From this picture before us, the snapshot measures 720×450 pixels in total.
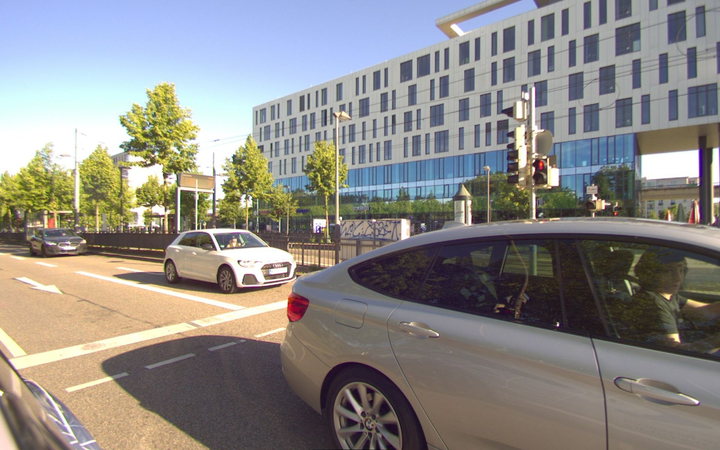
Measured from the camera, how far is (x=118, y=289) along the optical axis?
9415 millimetres

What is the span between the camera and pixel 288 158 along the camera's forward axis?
67.6 m

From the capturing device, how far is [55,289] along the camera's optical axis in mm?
9579

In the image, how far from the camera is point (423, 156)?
50.0m

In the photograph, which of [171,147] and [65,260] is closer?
[171,147]

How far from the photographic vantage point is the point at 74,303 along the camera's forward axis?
303 inches

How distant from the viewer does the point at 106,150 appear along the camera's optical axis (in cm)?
2536

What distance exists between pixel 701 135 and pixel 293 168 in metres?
57.2

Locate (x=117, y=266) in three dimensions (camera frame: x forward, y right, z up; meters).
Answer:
(15.33, -9.70, -1.71)

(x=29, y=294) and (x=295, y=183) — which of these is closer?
(x=29, y=294)

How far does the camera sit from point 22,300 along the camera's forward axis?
818cm

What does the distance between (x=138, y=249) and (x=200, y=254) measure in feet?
40.0

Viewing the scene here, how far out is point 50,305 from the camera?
7.53 metres

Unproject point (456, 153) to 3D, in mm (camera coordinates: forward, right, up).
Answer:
(47068, 12884, 8602)

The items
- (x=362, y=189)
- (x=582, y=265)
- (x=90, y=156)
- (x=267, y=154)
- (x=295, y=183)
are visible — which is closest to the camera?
(x=582, y=265)

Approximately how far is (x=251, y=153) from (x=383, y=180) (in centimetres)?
2499

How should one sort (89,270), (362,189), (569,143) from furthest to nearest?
(362,189) → (569,143) → (89,270)

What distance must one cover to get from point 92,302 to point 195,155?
11653mm

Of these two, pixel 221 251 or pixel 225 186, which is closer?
pixel 221 251

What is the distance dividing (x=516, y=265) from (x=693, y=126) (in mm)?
43053

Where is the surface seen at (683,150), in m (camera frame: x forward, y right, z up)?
(43.02, 37.77, 8.15)

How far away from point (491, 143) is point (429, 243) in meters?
45.7

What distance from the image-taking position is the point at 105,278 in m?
11.9
